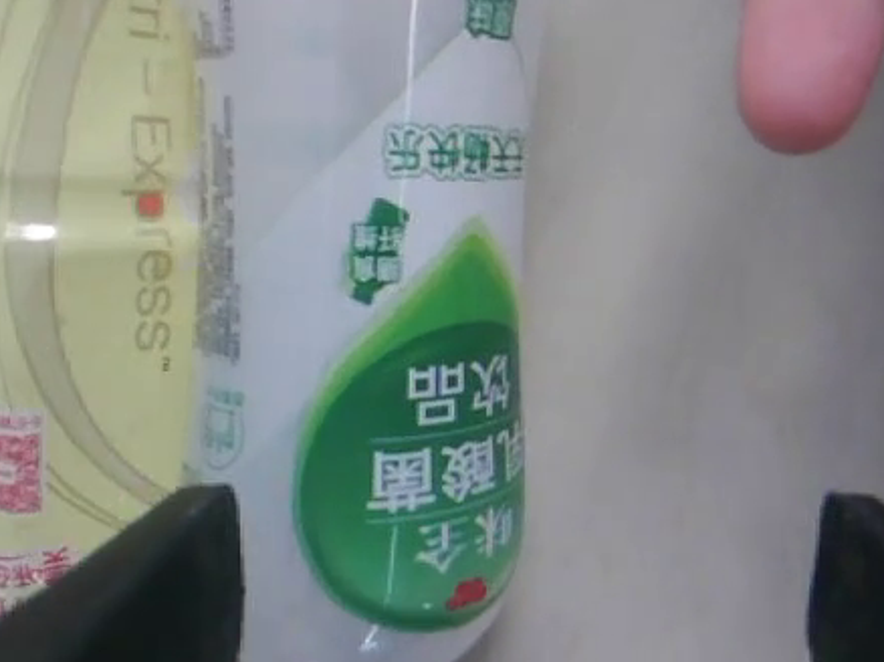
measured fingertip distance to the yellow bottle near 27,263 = 11.2 cm
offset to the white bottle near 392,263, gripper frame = Left by 2.3 cm, then up by 2.3 cm, then forward by 4.6 cm
